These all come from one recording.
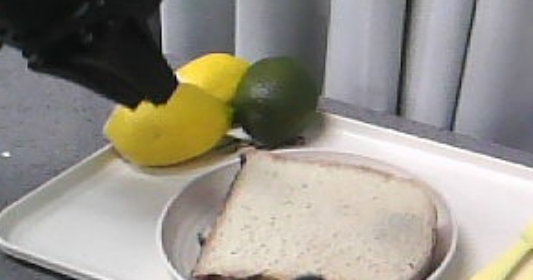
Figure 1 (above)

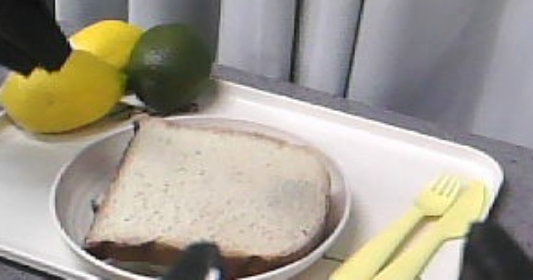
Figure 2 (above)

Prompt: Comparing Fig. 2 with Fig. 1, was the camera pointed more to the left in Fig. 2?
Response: no

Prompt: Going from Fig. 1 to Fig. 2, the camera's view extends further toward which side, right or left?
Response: right

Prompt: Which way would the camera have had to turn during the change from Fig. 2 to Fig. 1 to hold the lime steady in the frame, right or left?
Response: right

